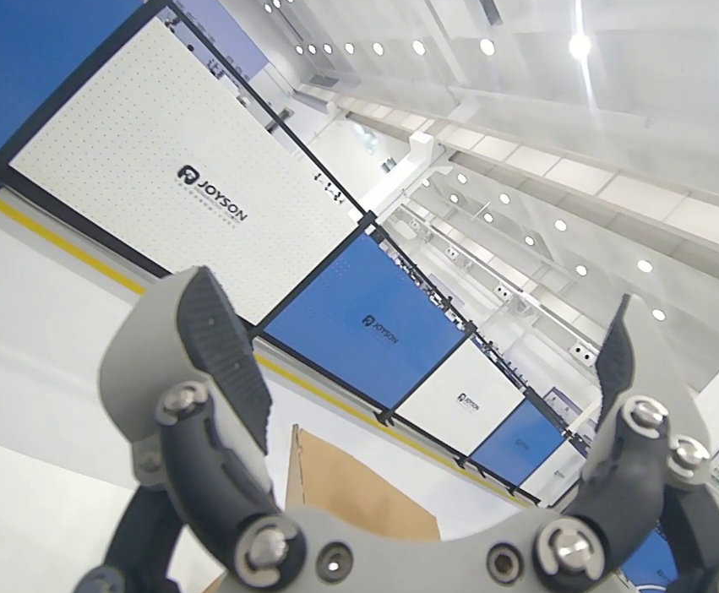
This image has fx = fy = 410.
sensor-to-spot at pixel (x=26, y=449) distance = 4 feet
lens-to-spot at pixel (x=404, y=142) distance = 43 feet
more distant: the spot at pixel (x=100, y=477) or the spot at pixel (x=703, y=341) = the spot at pixel (x=703, y=341)
range to the spot at pixel (x=387, y=61) = 42 feet
